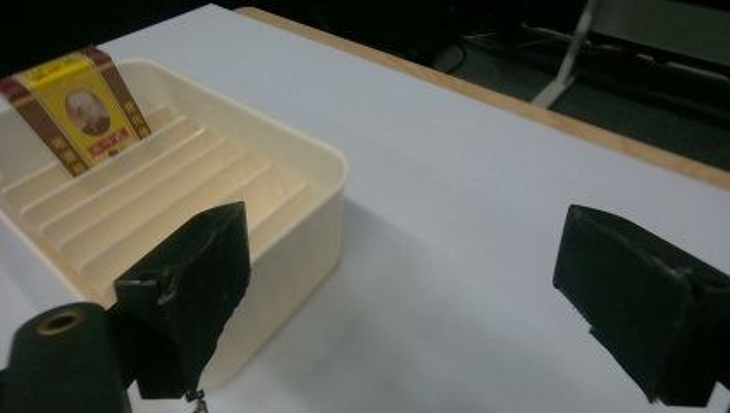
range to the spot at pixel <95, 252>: 23 centimeters
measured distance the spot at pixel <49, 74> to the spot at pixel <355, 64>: 34 centimeters
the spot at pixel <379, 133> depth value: 39 centimeters
